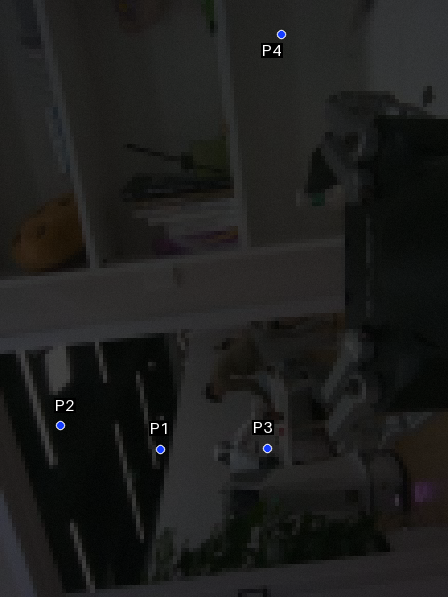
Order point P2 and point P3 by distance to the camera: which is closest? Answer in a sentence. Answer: Of point P2 and point P3, nearest the camera position is point P3.
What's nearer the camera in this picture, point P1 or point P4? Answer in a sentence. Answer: The nearer to the camera, of point P1 and point P4, is point P4.
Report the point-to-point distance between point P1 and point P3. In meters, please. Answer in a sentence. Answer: Measured in 3D, the distance from point P1 to point P3 is 3.393 meters.
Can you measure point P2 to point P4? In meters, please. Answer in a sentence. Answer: distance from point P2 to point P4 is roughly 5.893 meters
